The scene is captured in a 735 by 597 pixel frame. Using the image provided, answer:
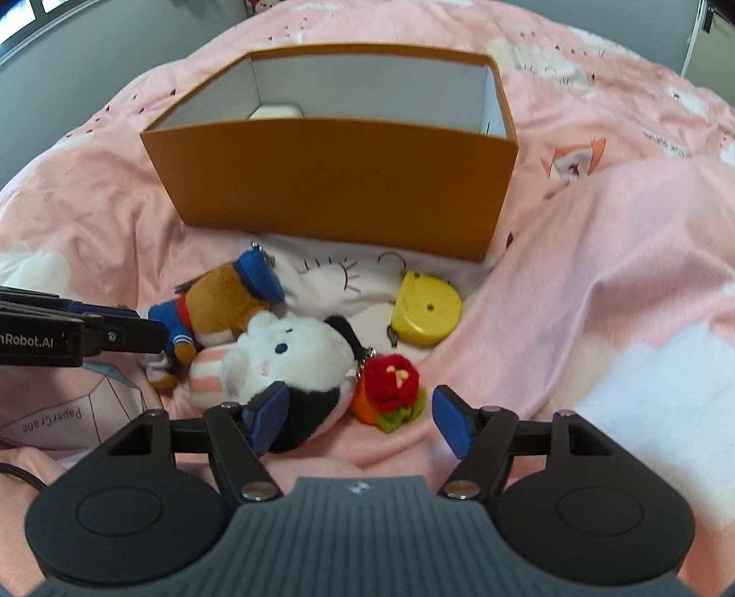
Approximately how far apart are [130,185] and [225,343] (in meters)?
0.257

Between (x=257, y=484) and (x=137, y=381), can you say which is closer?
(x=257, y=484)

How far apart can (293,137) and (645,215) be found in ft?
0.811

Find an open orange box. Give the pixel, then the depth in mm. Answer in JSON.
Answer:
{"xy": [340, 179], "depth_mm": 236}

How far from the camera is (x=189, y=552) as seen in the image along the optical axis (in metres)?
0.038

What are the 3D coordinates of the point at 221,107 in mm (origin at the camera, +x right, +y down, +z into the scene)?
(-162, -234, 327)

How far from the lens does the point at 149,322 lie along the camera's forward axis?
165 millimetres

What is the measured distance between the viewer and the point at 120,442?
0.204 ft

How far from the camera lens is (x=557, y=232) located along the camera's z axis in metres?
0.222

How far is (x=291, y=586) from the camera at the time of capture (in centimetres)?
3.5

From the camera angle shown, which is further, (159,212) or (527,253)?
(159,212)

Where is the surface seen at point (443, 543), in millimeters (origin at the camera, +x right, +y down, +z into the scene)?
(13, 36, 43)

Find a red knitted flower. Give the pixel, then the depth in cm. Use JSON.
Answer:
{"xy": [391, 381], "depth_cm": 20.0}

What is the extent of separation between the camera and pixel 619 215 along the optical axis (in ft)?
0.602

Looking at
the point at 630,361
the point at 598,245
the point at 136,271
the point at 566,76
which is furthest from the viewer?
the point at 566,76

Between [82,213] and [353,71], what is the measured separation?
13.52 inches

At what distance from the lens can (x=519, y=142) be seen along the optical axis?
0.335 metres

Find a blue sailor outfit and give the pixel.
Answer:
[164,316]

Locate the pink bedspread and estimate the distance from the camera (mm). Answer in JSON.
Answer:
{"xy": [620, 276], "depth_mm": 140}

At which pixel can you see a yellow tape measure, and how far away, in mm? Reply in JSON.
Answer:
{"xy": [425, 310], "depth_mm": 253}

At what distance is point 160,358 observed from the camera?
21.8 cm

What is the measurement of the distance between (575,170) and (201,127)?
0.364 meters
